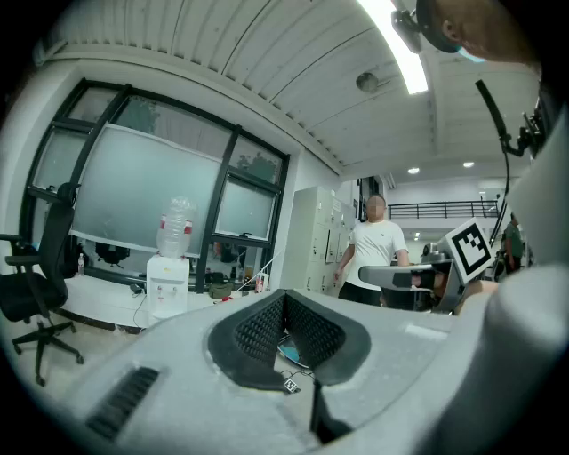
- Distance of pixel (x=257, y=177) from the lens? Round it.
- 1.8 m.
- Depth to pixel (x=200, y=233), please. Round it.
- 1.4 m.
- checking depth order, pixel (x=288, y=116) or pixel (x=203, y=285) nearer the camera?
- Pixel (x=203, y=285).
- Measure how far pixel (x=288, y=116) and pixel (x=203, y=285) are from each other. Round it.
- 2.6 m.
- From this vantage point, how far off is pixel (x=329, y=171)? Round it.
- 2.6 m.
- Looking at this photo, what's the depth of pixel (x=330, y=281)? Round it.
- 1.7 m.
